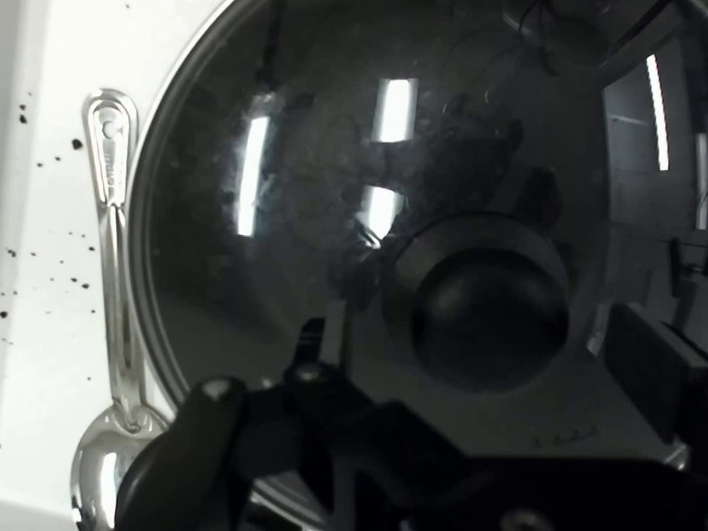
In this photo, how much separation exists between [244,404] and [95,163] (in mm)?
260

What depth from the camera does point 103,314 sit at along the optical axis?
0.347 m

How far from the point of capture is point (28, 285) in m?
0.347

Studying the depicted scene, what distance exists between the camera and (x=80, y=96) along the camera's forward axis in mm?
315

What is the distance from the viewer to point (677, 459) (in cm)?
19.8

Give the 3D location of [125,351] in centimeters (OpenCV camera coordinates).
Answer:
(-14.3, 5.4, 34.8)

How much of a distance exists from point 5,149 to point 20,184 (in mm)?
21

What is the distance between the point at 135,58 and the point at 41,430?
24.8 cm

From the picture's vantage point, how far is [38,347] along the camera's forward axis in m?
0.356

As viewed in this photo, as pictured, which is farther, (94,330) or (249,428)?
(94,330)

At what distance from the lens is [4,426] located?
0.370m

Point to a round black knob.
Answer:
[491,325]

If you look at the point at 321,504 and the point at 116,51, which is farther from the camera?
the point at 116,51

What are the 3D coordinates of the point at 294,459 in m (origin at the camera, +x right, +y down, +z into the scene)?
(-0.013, 0.042, 0.116)

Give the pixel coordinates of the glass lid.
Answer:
[318, 148]

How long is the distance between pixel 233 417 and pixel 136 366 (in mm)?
274

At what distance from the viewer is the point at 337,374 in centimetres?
11.9

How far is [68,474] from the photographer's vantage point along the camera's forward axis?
37.6cm

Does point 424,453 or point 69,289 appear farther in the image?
point 69,289
